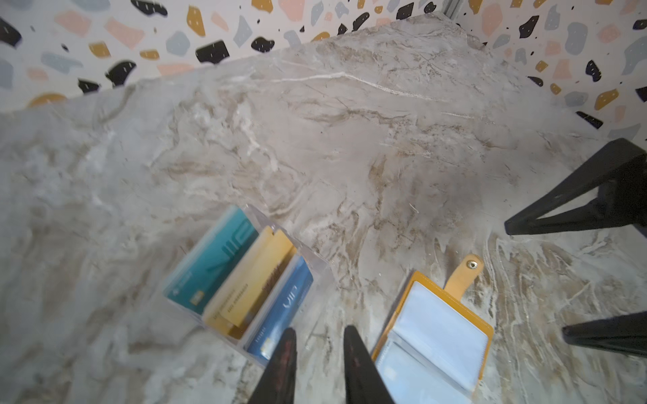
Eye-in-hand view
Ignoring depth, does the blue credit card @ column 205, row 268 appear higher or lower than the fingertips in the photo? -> Higher
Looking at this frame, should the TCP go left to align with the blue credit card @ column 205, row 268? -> Yes
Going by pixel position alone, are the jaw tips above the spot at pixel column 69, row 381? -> Yes
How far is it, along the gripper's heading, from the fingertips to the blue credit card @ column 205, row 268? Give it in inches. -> 4 inches
